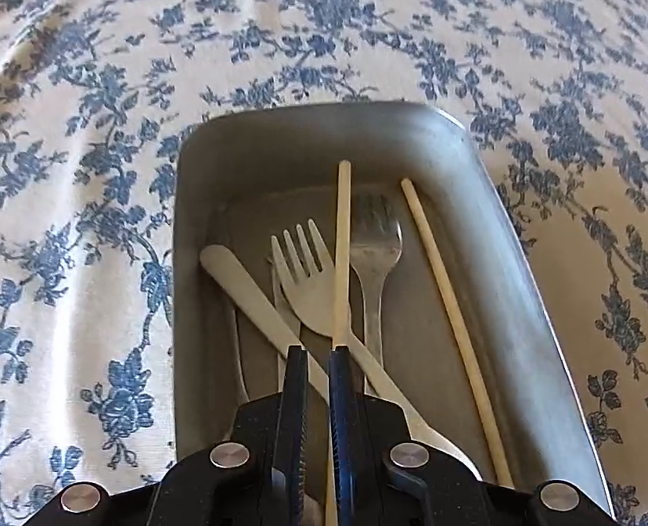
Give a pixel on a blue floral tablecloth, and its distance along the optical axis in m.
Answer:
[86, 86], 0.293 m

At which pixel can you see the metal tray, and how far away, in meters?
(480, 231), 0.193 meters

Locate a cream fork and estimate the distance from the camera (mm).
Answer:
(309,273), 201 mm

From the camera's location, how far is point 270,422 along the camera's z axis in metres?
0.094

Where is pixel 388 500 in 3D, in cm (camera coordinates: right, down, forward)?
(1.1, 4.0, 7.4)

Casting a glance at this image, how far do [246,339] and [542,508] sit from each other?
14.8cm

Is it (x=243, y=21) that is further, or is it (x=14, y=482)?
(x=243, y=21)

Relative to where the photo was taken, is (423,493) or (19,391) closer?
(423,493)

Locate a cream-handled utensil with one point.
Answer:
[254,301]

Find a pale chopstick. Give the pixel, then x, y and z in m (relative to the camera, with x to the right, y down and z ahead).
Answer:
(342, 250), at (0.008, -0.005, 0.201)

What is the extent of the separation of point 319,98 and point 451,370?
0.182 m

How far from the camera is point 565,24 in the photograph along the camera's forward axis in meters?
0.375

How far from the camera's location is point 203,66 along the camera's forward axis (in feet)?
0.995

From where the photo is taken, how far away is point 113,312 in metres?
0.201

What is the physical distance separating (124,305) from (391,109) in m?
0.149

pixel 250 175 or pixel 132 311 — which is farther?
pixel 250 175

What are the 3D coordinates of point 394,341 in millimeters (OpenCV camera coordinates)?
(30, 33, 198)

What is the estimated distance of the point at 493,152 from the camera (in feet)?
0.872

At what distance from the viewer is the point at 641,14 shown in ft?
1.394

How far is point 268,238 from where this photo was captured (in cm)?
22.3

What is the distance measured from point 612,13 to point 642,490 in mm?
485

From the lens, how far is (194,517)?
6.5cm
